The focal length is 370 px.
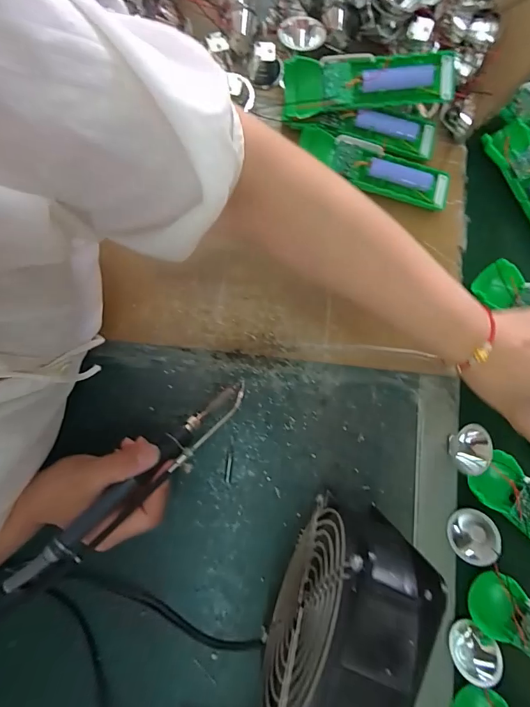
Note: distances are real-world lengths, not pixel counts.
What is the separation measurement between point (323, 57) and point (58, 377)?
35.1 centimetres

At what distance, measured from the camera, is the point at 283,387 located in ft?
1.224

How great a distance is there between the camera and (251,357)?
37.0 cm

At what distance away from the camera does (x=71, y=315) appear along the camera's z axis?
10.84 inches

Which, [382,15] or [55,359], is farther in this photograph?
[382,15]

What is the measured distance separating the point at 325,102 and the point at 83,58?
0.854 feet

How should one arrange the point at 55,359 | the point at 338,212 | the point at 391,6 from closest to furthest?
the point at 338,212, the point at 55,359, the point at 391,6

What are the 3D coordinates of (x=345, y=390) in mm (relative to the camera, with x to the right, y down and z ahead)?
(82, 34, 374)

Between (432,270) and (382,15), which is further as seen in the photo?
(382,15)

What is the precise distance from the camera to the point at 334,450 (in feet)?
1.218

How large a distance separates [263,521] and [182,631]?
110mm

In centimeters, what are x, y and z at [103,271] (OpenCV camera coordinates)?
(-14.9, -8.0, 35.2)

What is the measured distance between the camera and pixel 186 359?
1.213ft

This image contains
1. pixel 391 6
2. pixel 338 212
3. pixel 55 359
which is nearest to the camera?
pixel 338 212

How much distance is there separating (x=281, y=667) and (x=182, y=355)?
0.815 ft

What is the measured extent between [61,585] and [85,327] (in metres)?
0.225

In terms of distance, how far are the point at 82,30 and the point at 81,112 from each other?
0.102 ft

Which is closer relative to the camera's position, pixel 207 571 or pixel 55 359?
pixel 55 359

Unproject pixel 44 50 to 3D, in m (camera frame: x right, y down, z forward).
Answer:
(-0.080, -0.112, 0.132)

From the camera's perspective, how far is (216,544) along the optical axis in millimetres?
363

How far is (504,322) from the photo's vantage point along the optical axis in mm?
267

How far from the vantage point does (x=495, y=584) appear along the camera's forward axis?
36.0 cm

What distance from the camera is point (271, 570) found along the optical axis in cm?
36.3
